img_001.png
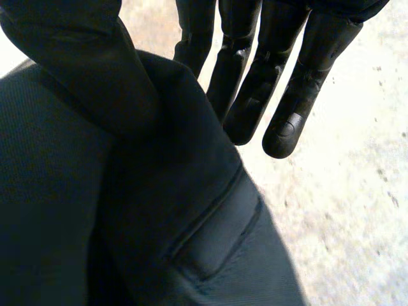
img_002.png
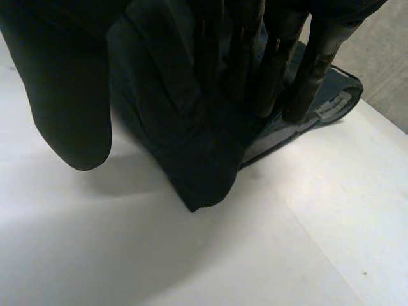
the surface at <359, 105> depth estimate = 53.8 cm
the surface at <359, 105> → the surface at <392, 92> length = 9.6 cm
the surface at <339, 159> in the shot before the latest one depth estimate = 69.0 cm
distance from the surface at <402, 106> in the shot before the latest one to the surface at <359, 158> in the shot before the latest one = 20.3 cm
